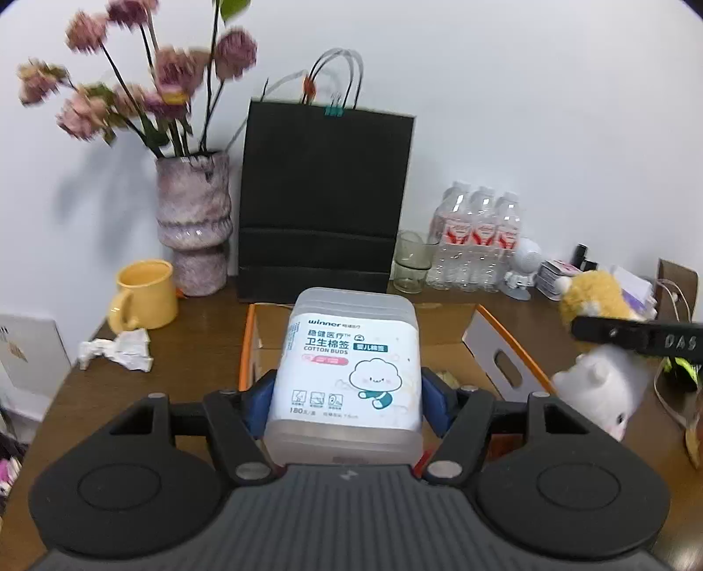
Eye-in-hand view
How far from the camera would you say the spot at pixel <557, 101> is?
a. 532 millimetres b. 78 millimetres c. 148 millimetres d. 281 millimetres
a.
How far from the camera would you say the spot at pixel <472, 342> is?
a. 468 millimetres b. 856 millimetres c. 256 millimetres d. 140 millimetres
a.
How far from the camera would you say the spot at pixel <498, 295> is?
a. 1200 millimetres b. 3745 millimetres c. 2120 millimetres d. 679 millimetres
d.
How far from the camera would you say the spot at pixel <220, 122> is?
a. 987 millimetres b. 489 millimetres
b.
